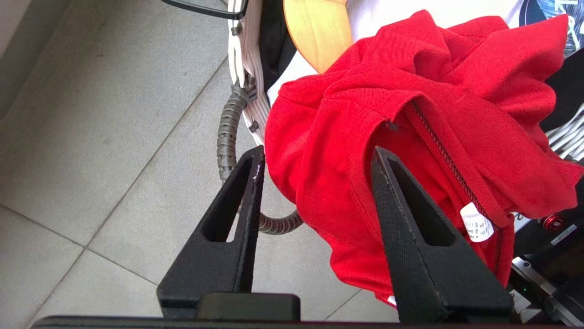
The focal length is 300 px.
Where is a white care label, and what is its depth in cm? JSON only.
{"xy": [477, 223], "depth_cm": 17.2}
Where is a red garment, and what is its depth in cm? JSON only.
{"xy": [447, 81], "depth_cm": 18.0}
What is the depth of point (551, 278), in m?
0.484
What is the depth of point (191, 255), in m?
0.065
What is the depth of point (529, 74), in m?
0.172
